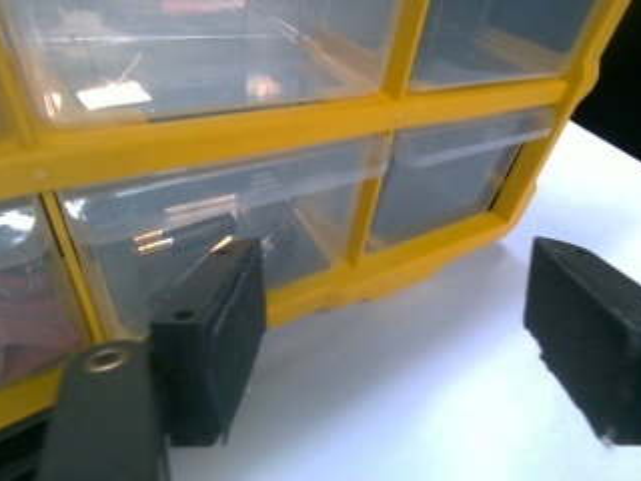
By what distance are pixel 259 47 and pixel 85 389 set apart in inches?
4.38

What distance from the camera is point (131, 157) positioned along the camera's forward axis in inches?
5.00

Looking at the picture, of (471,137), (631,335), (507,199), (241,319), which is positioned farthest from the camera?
(507,199)

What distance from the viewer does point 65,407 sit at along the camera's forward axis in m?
0.061

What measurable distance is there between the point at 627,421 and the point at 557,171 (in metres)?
0.385

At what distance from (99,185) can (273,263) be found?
0.088m

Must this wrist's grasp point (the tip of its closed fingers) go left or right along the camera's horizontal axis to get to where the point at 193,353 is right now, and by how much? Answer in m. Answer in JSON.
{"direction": "left", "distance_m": 0.039}

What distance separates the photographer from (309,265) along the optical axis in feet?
0.710

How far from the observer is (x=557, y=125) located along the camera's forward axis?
234 millimetres

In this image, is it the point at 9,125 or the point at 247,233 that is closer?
the point at 9,125

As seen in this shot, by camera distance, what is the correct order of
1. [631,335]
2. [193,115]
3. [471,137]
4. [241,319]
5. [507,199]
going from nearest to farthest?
[631,335] < [241,319] < [193,115] < [471,137] < [507,199]

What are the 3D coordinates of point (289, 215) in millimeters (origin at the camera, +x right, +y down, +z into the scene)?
(-13, -11, 188)

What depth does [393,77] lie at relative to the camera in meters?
0.165

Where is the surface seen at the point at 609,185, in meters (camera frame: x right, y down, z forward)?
(0.276, -0.053, 0.392)

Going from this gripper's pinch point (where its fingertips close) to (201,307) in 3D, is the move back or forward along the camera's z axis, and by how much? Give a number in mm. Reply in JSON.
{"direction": "back", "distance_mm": 37}

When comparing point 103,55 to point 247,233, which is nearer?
point 103,55

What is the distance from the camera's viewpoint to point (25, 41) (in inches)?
4.07

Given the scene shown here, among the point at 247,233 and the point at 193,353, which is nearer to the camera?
the point at 193,353

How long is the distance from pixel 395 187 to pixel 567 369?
0.467 feet

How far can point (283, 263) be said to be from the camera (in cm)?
20.5

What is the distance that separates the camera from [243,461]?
176mm

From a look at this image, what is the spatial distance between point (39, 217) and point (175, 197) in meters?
0.036

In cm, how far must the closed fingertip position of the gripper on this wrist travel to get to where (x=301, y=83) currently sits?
7.8

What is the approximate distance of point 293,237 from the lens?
197 millimetres

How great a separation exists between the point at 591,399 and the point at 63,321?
165mm

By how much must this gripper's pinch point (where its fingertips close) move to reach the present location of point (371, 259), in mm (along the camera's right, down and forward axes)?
(9, 3, 123)

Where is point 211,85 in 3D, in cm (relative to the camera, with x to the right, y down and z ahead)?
(-3.3, -4.7, 13.5)
